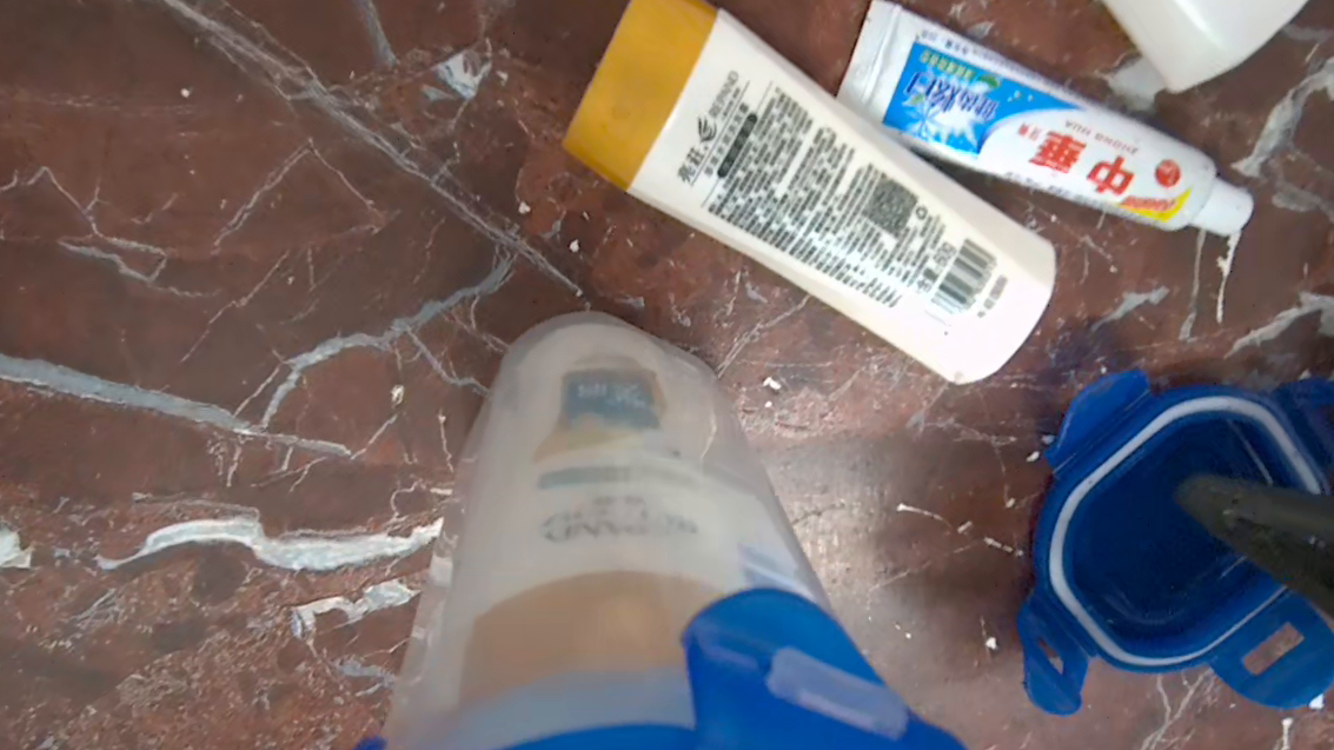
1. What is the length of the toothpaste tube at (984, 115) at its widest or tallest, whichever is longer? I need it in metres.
approximately 0.105 metres
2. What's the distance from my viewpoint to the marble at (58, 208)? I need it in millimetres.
approximately 195 millimetres
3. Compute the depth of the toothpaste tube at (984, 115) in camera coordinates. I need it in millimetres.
approximately 193 millimetres
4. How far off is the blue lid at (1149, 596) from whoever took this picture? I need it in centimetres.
approximately 24.4 centimetres
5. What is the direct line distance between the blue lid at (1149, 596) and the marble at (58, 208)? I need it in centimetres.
approximately 32.1 centimetres
